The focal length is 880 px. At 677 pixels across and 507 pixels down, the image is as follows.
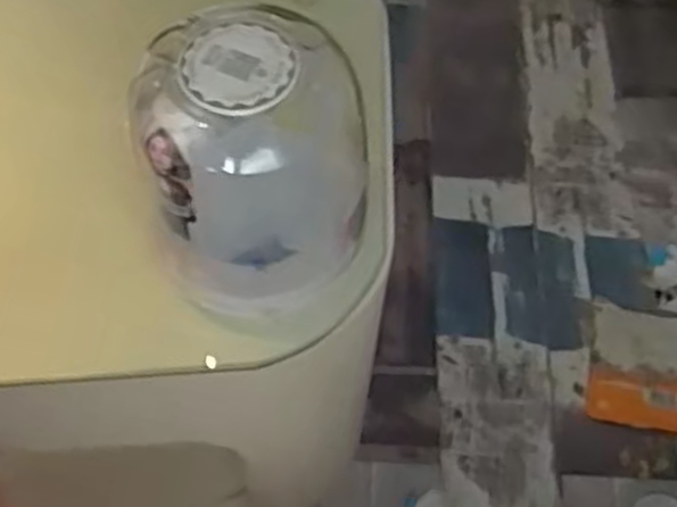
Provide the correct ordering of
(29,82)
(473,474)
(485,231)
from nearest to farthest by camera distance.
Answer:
(29,82), (473,474), (485,231)

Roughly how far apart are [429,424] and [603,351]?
0.274 metres

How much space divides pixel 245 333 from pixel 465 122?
840mm

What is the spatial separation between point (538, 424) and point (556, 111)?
53.8 centimetres

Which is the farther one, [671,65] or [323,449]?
[671,65]

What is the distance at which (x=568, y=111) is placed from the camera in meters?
1.474

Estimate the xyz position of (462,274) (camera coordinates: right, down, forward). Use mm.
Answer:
(191, 32, 1368)

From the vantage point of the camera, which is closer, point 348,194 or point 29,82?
point 348,194

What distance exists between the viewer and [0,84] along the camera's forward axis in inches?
37.53

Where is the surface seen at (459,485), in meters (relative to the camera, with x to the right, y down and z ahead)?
(0.162, 0.314, 1.196)

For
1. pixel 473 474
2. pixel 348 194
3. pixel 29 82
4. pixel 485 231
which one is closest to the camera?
pixel 348 194

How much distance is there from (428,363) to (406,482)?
184mm

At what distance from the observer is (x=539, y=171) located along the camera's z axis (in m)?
1.432

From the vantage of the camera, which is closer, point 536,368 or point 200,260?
point 200,260

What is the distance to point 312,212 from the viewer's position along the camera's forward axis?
702mm

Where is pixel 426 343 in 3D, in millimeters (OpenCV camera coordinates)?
(130, 135, 1320)

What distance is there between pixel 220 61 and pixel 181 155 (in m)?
0.070

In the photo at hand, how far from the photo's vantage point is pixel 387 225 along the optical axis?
2.546 feet

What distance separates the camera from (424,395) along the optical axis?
1.277m

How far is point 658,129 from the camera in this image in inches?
57.29

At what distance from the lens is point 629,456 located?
121.3 cm

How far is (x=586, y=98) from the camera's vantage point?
1490mm

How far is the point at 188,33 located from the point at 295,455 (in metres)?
0.520
